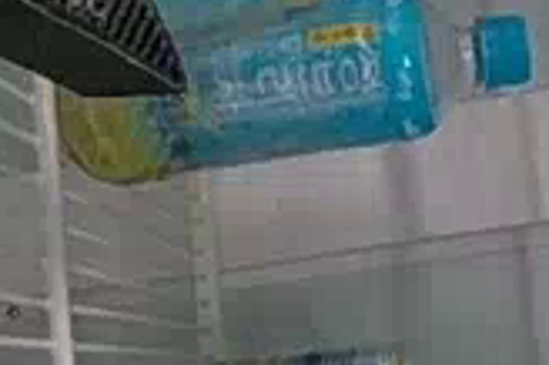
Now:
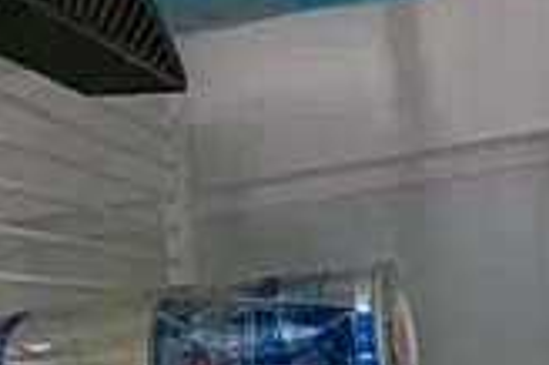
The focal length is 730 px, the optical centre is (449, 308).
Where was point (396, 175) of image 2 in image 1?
[390, 259]
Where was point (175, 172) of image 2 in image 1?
[205, 257]
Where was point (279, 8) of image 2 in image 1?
[316, 150]
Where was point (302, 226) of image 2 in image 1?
[312, 299]
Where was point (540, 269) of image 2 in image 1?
[508, 336]
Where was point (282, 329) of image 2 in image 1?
out of view
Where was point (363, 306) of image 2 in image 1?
out of view
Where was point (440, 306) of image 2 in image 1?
out of view
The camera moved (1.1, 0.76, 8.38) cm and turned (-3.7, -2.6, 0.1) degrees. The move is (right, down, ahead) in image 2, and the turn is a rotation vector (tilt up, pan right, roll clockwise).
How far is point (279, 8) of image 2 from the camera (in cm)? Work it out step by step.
In image 1: (316, 150)
Lens distortion: small
Without the rotation = (316, 150) rotated by (3.7, 2.6, -0.1) degrees = (348, 101)
Disparity in y = 101 - 8 = 93 px
Pixels from centre = 101 - 308 = -207 px
Depth = (focal length × move down - pixels from centre × move ahead) / disparity = (730 × 0.76 - (-207) × 8.38) / 93 = (554.8 - (-1734.66)) / 93 = 2289.46 / 93 = 24.6 cm
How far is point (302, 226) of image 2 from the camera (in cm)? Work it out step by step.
In image 1: (312, 299)
Lens distortion: small
Without the rotation = (312, 299) rotated by (3.7, 2.6, -0.1) degrees = (346, 252)
Disparity in x = 346 - 302 = 44 px
Pixels from centre = 346 - 449 = -103 px
Depth = (focal length × move right - pixels from centre × move ahead) / disparity = (730 × 1.1 - (-103) × 8.38) / 44 = (803 - (-863.14)) / 44 = 1666.14 / 44 = 37.9 cm
